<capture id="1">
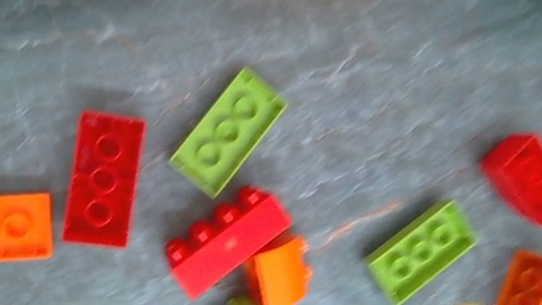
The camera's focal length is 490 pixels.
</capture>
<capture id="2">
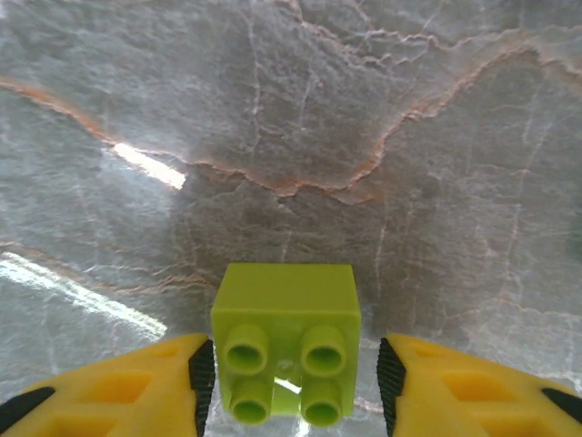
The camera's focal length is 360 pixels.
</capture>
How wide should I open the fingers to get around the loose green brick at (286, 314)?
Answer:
about 3.1cm
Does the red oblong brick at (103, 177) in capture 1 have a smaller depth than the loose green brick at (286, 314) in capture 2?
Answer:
no
